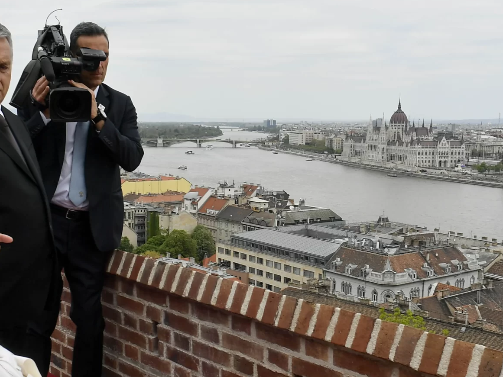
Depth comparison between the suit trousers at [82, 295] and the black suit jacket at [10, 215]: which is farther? It's the suit trousers.
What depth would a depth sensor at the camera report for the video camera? Looks like 4.26 meters.
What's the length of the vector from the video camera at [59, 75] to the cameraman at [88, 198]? Estimated: 0.55 meters.
